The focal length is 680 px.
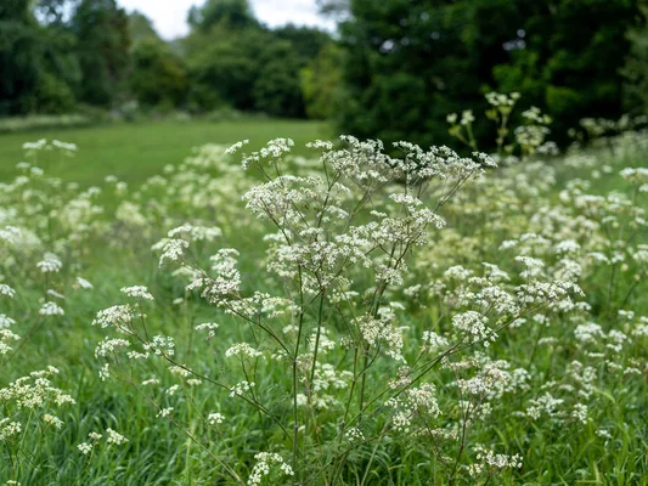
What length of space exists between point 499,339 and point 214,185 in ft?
15.9

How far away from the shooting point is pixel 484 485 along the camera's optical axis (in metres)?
3.13

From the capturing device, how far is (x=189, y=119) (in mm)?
54330

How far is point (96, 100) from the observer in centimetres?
5590

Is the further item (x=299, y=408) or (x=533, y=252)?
(x=533, y=252)

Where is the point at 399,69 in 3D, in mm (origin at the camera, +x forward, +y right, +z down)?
(21864, 2430, -5585)

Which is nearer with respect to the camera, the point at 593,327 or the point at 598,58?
the point at 593,327

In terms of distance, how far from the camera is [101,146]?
111 feet

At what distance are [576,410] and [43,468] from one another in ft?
9.98

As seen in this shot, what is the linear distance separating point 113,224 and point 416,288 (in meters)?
6.21

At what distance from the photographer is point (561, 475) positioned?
3.75 metres

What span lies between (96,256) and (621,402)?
7.10 m

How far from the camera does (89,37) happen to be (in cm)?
5268

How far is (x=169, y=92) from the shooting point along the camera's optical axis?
66.8 m

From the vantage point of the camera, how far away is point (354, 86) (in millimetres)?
23089

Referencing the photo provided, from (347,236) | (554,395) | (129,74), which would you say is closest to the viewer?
(347,236)

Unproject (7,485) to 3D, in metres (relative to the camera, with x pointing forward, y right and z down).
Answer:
(3.13, -1.46, 1.12)

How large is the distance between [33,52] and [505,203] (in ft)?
120

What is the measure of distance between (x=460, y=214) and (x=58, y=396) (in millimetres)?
4125

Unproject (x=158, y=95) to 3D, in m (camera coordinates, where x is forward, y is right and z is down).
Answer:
(66.14, -16.10, -14.38)

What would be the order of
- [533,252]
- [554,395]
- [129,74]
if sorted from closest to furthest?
[554,395], [533,252], [129,74]

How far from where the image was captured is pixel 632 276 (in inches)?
258
